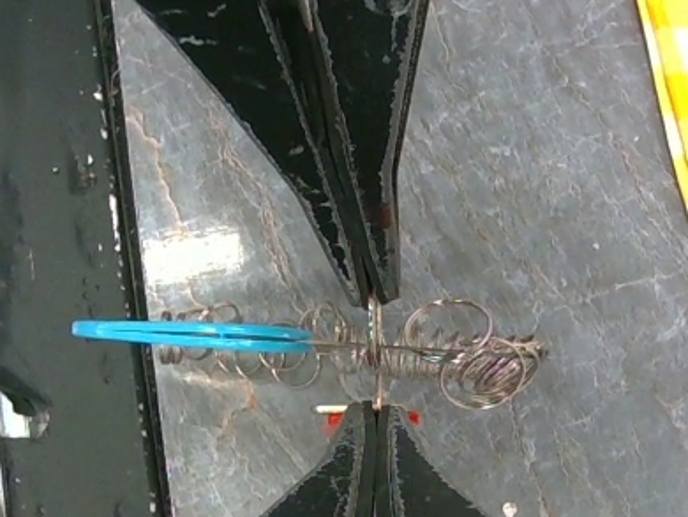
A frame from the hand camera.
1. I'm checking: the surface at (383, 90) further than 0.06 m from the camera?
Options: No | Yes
Yes
